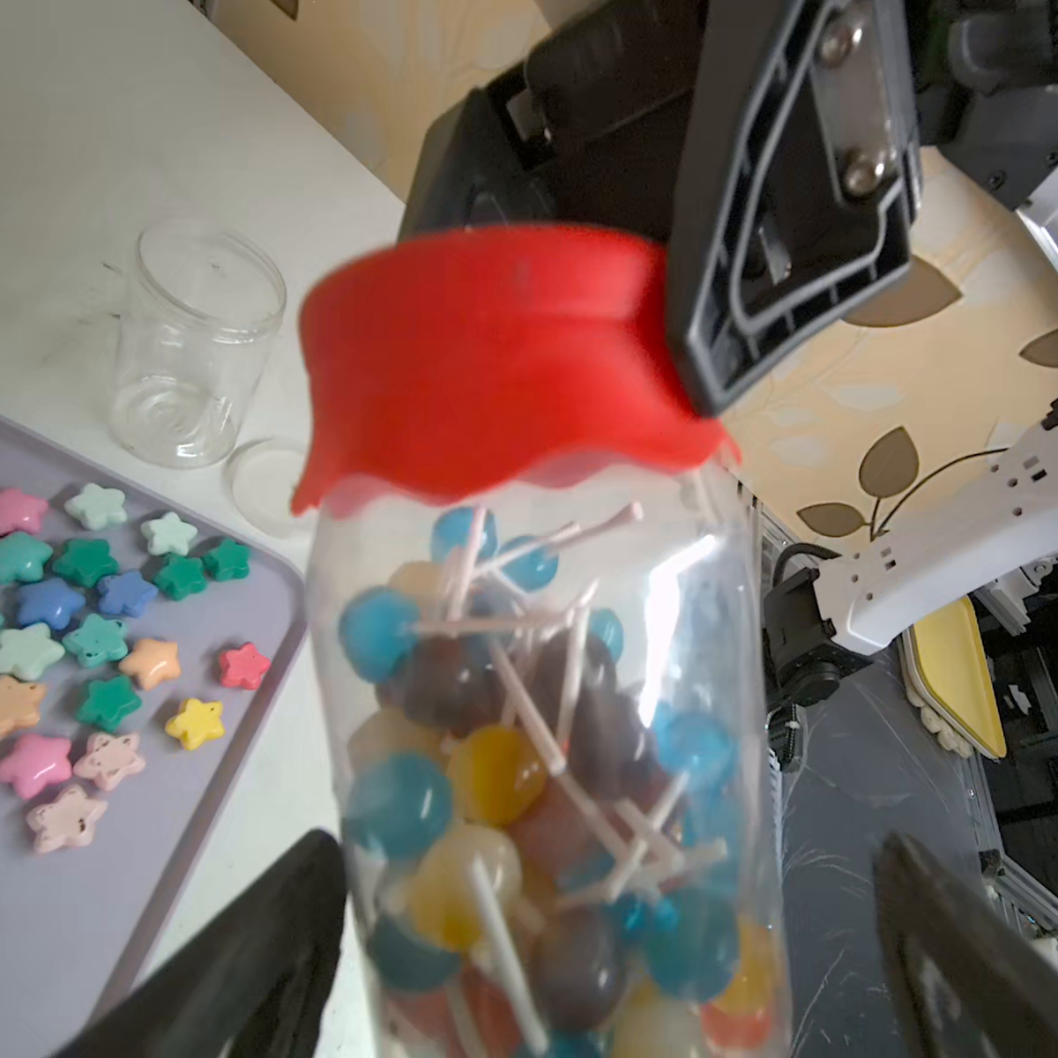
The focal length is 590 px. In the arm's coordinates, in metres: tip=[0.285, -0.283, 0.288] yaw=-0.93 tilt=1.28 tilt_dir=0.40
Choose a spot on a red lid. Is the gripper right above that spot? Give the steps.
Red lid: pixel (491, 365)
Where the gripper would land: (232, 1005)
Error right in the image: about -0.049 m (as if seen from straight overhead; perspective puts the point's pixel right of the landing spot)
Error up in the image: about 0.040 m
Image right, in the arm's axes = (cos(yaw), sin(yaw)) = (cos(-0.93), sin(-0.93)) = (0.598, -0.802)
Image up, in the arm's axes = (-sin(yaw), cos(yaw)) = (0.802, 0.598)
Move = error right * image right + error up * image up = -0.049 * (0.598, -0.802) + 0.040 * (0.802, 0.598) = (0.003, 0.063) m
New position = tip + move = (0.285, -0.283) + (0.003, 0.063) = (0.288, -0.220) m
Distance to move = sqrt(0.003^2 + 0.063^2) = 0.063 m
Lined up (within 0.02 m)? 0.063 >= 0.02, so no
